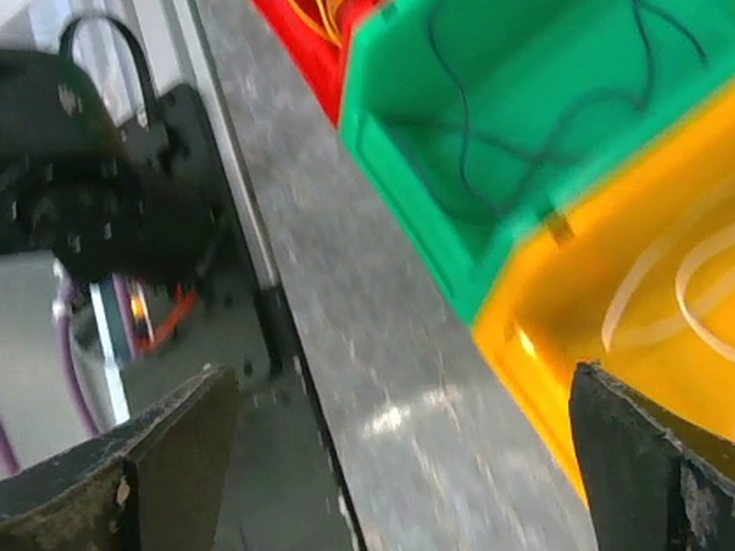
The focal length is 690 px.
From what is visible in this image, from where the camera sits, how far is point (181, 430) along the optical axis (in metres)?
0.116

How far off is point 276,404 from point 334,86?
163 millimetres

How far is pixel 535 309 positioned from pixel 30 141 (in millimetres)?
206

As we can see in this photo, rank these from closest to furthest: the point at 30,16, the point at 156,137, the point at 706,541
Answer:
the point at 706,541
the point at 156,137
the point at 30,16

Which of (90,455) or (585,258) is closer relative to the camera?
(90,455)

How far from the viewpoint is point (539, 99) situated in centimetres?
32.6

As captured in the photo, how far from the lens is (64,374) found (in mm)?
436

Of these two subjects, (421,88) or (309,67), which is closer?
(421,88)

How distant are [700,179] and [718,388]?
0.086 m

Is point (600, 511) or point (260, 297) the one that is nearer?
point (600, 511)

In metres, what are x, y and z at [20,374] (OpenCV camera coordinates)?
(-0.224, 0.065, 0.454)

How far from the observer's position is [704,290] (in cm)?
27.1

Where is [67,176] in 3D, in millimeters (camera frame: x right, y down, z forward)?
(-120, -40, 285)

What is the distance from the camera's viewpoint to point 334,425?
344 mm

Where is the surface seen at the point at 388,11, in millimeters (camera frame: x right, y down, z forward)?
(9, -107, 282)

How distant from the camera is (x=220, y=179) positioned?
0.403 metres

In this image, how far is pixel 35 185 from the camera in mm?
276

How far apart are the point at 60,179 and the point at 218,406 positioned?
7.21 inches

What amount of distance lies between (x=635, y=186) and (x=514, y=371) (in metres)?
0.088

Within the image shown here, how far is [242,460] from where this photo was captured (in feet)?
1.184

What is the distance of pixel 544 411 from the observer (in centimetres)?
26.1

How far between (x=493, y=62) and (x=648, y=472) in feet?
0.876

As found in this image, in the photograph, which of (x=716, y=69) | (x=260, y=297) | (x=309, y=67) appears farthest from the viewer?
(x=260, y=297)
